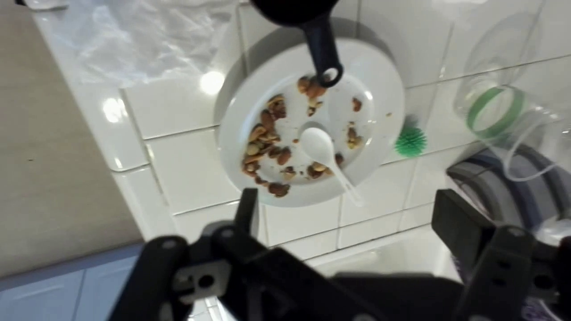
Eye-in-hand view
is the spot at pixel (x=61, y=34) nearer to camera compared to the spot at pixel (x=38, y=49)
Reply YES or NO.
Answer:
YES
Give me the depth of the spot at pixel (x=405, y=179). Report lengths in inches. A rough figure will do.
Answer:
19
The spot at pixel (x=333, y=77) closer than 6 inches to the lens? Reply YES or NO.
Answer:
NO
Identify whichever of the spot at pixel (x=29, y=235) and the spot at pixel (x=299, y=238) lies farther from the camera.
Answer:
spot at pixel (x=29, y=235)
What is the depth value of the spot at pixel (x=328, y=132)? Report lengths in inches. A rough figure will do.
Answer:
15
